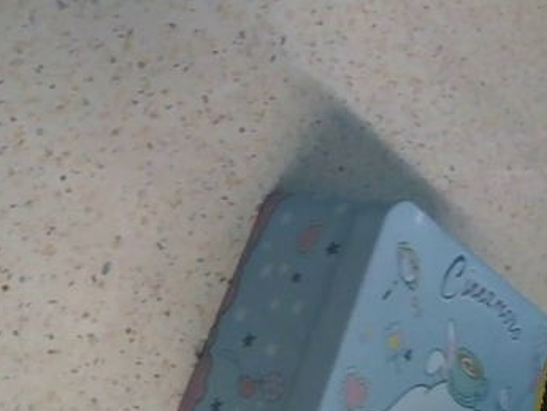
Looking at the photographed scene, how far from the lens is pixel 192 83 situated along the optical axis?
27.1 centimetres

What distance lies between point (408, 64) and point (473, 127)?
0.085m

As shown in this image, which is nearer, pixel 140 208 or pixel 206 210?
pixel 140 208

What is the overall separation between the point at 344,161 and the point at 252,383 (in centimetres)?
13.8

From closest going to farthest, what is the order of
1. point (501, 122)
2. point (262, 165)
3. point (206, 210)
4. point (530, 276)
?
point (206, 210)
point (262, 165)
point (501, 122)
point (530, 276)

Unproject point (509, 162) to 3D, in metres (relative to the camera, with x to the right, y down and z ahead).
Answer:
(0.175, -0.033, 0.474)

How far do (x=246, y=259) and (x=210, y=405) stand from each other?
0.067 meters

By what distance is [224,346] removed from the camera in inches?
10.98

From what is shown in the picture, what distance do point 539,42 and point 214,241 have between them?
350 mm

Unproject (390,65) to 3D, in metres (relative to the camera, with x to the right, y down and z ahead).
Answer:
(0.069, -0.083, 0.369)

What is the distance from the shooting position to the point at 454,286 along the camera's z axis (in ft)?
0.938

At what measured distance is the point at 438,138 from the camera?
0.408 m

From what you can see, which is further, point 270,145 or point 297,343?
point 270,145

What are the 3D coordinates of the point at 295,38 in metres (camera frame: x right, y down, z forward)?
(0.011, -0.086, 0.313)

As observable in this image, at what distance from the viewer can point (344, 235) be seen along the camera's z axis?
0.857 feet

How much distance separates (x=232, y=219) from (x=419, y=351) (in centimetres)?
10.0

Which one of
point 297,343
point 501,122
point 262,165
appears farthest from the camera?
point 501,122

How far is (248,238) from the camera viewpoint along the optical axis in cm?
30.1

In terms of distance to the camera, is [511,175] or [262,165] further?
[511,175]

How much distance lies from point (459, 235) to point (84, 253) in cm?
27.5

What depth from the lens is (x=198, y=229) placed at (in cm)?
28.1

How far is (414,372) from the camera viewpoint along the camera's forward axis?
0.885 feet

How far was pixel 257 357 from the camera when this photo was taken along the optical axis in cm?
26.3
